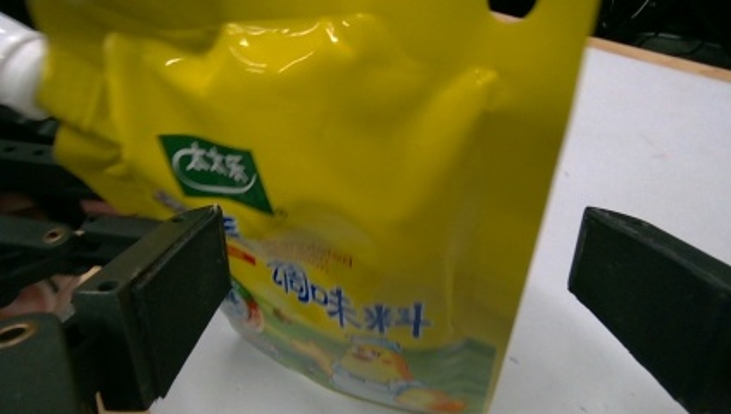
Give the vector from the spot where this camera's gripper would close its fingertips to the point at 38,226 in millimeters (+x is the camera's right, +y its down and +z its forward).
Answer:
(-117, 0, 11)

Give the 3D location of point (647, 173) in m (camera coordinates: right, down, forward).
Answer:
(0.206, -0.024, 0.271)

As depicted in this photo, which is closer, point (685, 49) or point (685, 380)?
point (685, 380)

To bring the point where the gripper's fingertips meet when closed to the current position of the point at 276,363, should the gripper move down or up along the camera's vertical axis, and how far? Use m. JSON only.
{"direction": "down", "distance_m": 0.086}

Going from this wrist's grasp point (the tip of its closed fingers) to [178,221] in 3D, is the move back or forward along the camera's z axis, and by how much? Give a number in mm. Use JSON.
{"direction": "back", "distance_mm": 29}

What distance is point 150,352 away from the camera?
0.06 m

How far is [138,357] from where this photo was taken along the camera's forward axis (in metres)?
0.06

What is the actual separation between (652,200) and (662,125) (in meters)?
0.09

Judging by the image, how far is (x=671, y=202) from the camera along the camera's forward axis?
25.1 cm

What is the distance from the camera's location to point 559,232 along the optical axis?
25.1cm

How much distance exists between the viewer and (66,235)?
0.404 ft

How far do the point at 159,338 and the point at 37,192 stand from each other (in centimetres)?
14.1

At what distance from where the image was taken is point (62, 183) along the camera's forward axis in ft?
0.51

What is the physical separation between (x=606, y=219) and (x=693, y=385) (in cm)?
3.3

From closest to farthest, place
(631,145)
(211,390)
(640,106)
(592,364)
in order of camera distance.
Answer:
(592,364) → (211,390) → (631,145) → (640,106)

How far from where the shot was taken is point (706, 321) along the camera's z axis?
0.06 meters

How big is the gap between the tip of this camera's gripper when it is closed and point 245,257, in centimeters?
5.4

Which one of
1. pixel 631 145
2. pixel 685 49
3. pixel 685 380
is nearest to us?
pixel 685 380

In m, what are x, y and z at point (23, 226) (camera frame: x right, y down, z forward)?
(-0.111, 0.007, 0.121)

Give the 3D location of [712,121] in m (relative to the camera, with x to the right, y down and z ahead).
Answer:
(0.275, -0.067, 0.295)

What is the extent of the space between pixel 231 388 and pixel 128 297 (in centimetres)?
18.7

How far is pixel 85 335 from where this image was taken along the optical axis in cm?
5.9

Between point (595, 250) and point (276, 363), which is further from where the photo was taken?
point (276, 363)

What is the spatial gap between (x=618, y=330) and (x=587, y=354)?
14.4cm

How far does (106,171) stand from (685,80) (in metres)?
0.44

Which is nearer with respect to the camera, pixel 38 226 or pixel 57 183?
pixel 38 226

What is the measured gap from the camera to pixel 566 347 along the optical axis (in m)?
0.20
